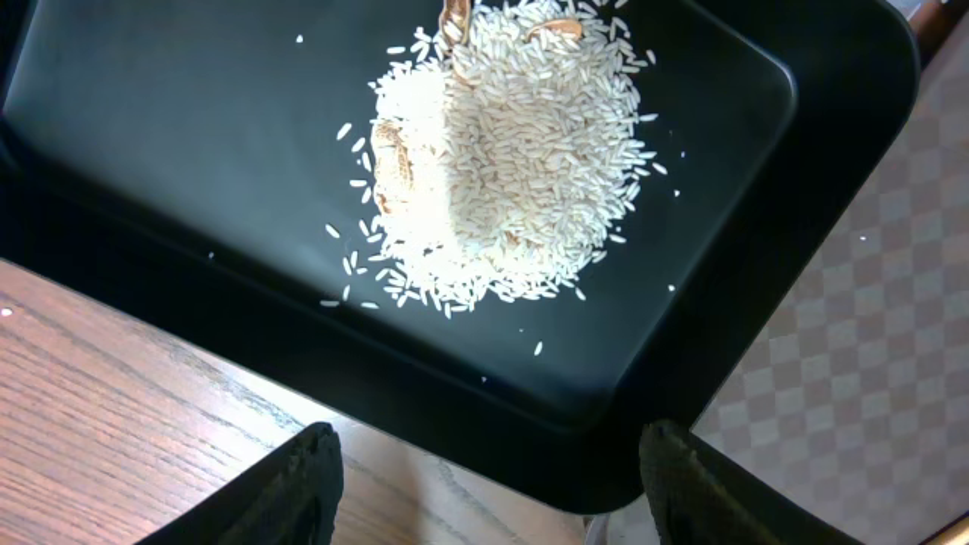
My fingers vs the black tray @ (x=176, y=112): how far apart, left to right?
Left by 10.9 centimeters
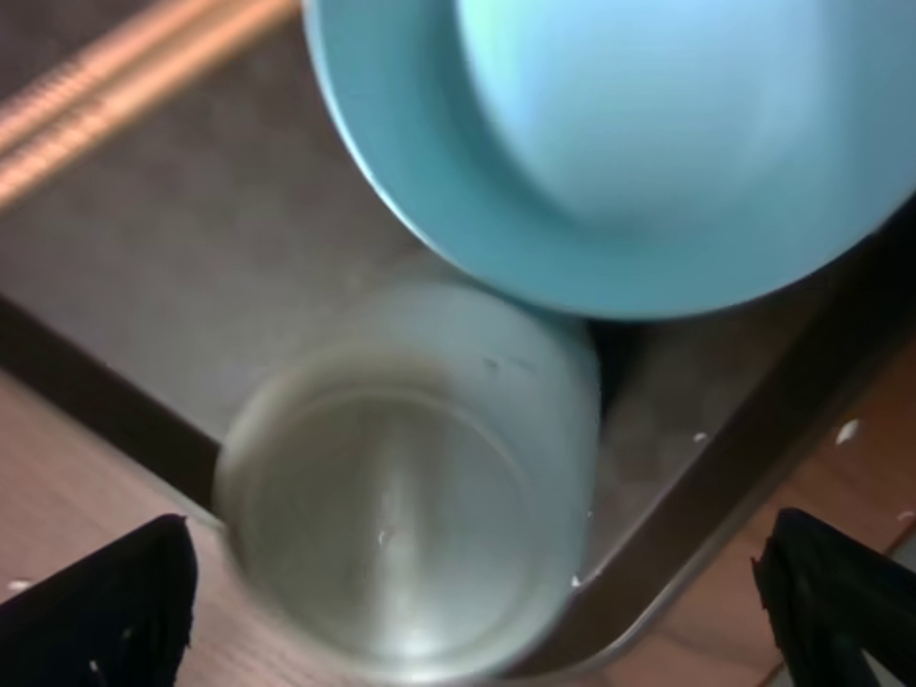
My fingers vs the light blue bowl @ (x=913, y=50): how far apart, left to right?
Right by 8.4 centimeters
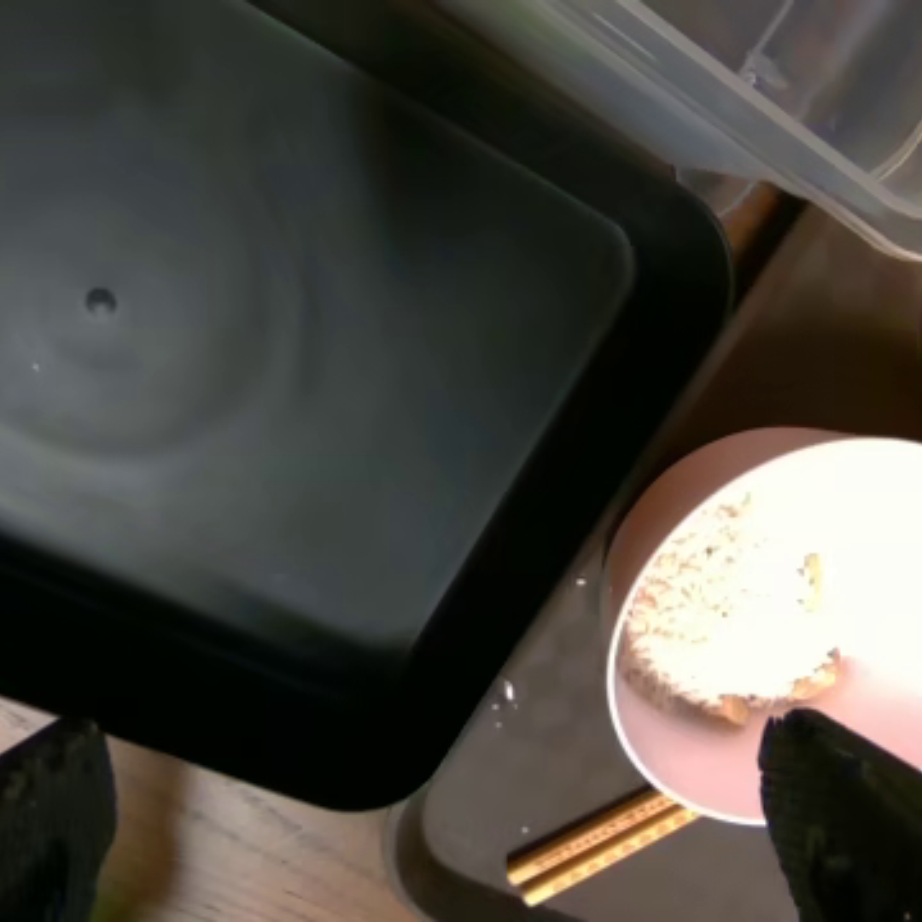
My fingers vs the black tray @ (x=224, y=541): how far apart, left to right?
Left by 6.1 centimeters
